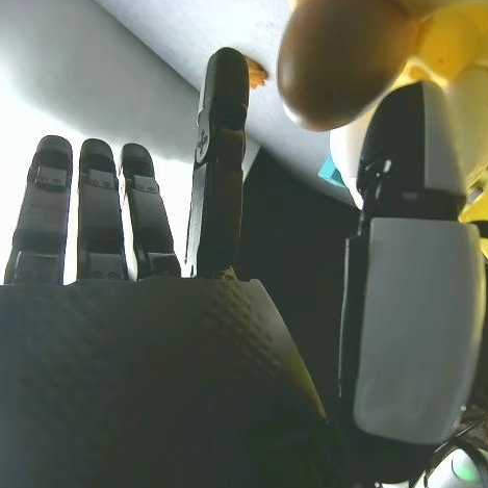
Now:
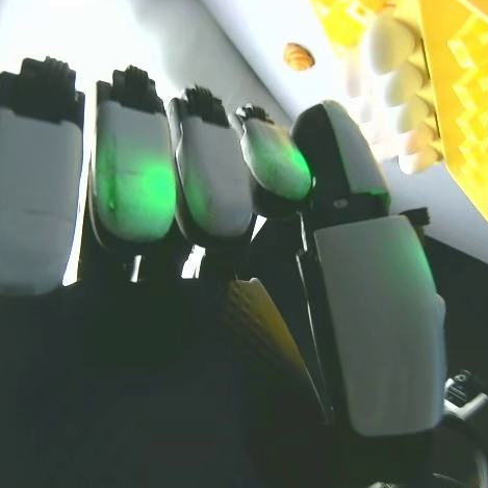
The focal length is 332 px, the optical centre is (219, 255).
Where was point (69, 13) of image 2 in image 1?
out of view
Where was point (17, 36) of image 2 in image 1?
out of view
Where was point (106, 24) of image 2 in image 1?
out of view
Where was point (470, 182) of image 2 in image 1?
out of view
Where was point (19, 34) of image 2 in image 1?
out of view
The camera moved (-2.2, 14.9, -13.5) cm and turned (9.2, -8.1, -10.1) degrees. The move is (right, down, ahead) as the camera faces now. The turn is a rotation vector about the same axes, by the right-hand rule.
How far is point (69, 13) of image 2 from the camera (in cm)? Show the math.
Same point in image 1: out of view, so can't triangulate
Depth by eye ≈ 35.5 cm
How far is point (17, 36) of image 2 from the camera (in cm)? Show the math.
Same point in image 1: out of view, so can't triangulate
Depth by eye ≈ 33.6 cm
